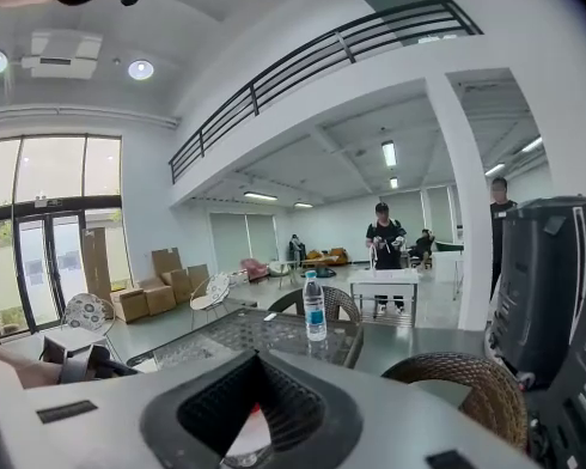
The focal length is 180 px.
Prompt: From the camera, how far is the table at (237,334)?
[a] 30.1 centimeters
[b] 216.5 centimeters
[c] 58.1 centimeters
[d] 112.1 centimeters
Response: [c]

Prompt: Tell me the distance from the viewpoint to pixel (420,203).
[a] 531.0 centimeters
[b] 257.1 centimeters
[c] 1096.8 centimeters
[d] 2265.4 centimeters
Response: [a]

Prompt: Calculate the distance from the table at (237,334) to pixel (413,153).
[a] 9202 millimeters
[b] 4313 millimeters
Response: [b]

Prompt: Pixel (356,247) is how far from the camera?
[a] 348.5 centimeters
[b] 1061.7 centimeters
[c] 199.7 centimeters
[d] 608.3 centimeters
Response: [d]

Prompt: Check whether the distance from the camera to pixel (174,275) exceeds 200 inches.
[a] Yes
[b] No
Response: [b]

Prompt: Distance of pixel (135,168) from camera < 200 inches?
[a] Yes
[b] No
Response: [a]

